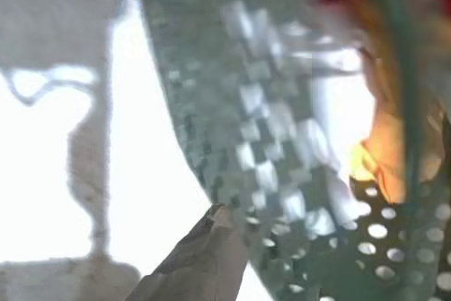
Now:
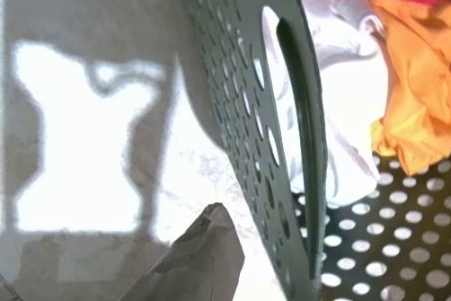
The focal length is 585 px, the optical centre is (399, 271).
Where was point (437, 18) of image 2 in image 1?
moved
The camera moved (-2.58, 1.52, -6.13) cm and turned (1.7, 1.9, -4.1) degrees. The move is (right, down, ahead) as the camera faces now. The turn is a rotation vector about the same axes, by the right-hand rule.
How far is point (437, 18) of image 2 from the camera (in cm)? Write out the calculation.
Match in image 1: it moved, so can't triangulate
Depth ≈ 41.9 cm
